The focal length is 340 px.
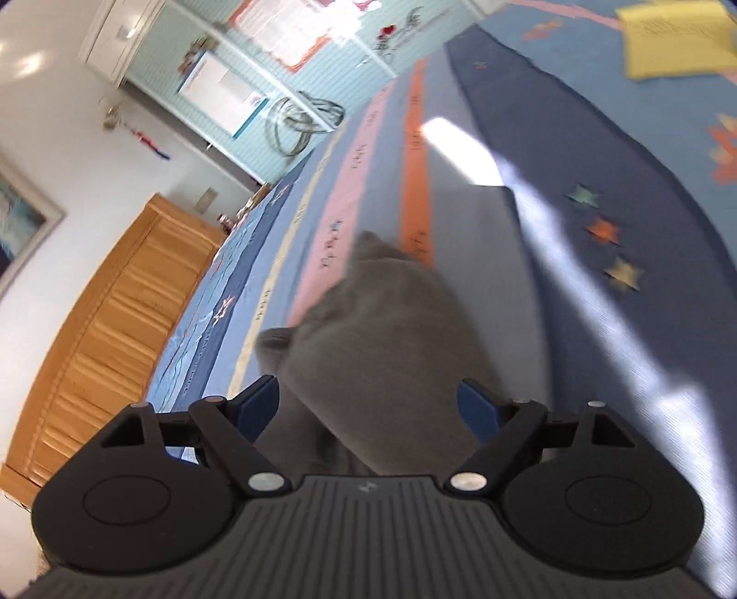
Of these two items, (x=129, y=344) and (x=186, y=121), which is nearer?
(x=129, y=344)

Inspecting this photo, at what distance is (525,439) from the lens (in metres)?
0.072

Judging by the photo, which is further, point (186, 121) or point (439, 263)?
point (186, 121)

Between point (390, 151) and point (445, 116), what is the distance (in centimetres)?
14.8

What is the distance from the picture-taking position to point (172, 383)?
1.040 m

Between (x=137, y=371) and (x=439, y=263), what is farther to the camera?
(x=137, y=371)

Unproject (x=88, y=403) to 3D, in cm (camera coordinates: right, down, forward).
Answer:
(-116.8, 43.0, 102.3)

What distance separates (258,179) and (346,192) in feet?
6.986

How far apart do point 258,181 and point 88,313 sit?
175.6 centimetres

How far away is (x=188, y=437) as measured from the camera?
80mm

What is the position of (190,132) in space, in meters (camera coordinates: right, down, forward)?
(-1.413, -1.315, 2.202)

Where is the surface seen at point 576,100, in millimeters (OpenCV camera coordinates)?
(258, -250, 320)

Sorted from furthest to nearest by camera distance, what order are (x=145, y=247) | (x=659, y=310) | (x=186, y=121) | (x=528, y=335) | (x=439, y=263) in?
(x=186, y=121)
(x=145, y=247)
(x=439, y=263)
(x=528, y=335)
(x=659, y=310)

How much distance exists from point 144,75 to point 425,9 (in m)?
2.079

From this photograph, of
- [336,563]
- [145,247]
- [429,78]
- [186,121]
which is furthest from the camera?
[186,121]

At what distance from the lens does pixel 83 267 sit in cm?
134.9

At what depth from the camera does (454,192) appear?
413 millimetres

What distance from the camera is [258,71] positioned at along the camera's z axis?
1.883m

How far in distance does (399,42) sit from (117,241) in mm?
2026

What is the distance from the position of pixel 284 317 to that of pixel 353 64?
2.026 metres

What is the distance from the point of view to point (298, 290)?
2.007 feet

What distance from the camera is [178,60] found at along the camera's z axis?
1.742m

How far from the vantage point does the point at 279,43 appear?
5.731 ft
